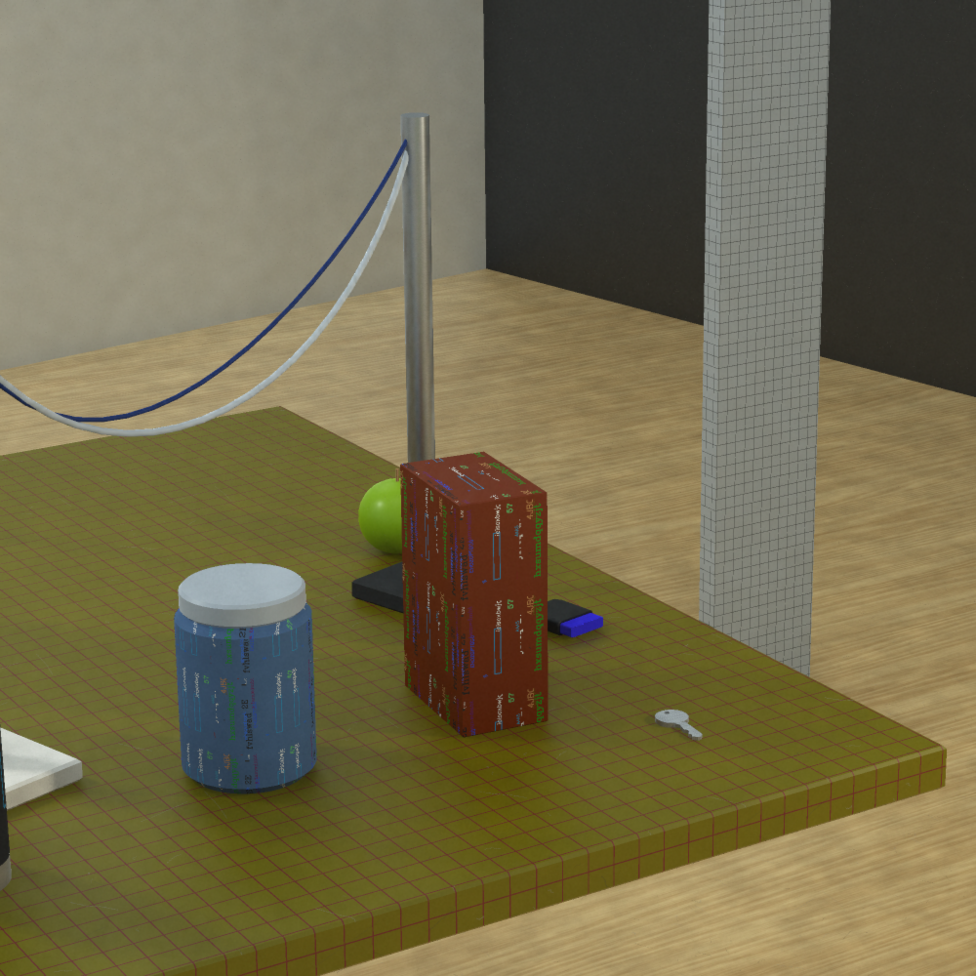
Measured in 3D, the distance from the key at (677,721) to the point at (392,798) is 0.21m.
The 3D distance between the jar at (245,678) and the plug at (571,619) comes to 0.35m.
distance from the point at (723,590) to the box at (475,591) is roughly 1.71m
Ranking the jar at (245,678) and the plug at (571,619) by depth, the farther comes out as the plug.
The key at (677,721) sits 1.68m from the camera.
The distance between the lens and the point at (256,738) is 1.58m.
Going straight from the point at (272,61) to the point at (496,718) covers 3.69m.
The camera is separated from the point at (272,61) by 5.20m.
